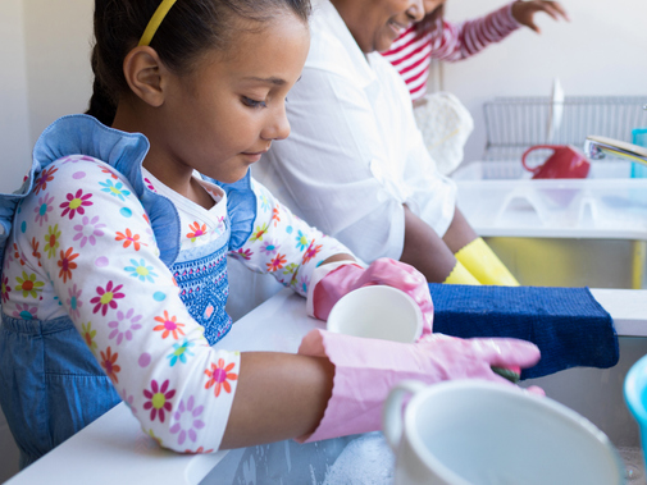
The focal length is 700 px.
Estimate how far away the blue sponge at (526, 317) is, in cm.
77.2
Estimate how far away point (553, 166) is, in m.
1.893
